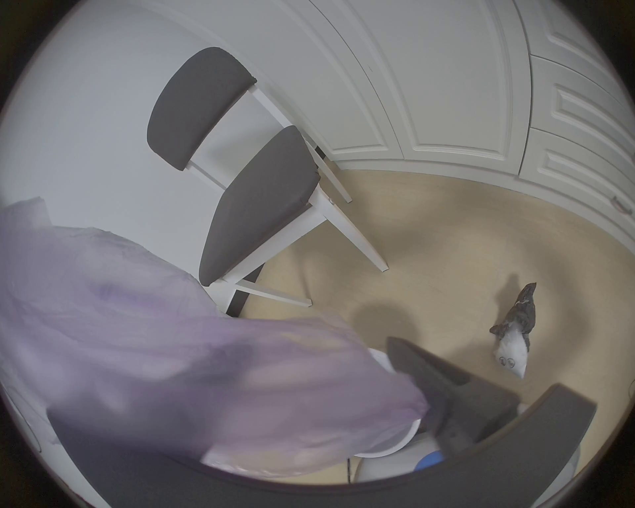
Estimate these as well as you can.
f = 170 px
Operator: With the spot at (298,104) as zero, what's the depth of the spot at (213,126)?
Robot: -14.2 cm.
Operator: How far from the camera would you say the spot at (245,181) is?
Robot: 42.1 cm.
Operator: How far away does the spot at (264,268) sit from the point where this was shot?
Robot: 99.0 cm.
